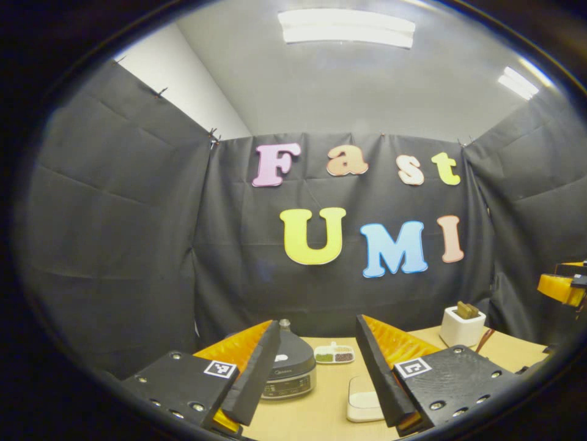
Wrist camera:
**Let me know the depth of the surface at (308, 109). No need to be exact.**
around 2.2 m

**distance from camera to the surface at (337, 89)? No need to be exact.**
around 1.8 m

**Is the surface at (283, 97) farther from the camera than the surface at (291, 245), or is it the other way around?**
the surface at (283, 97)

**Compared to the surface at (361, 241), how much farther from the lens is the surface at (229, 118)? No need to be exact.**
around 1.3 m

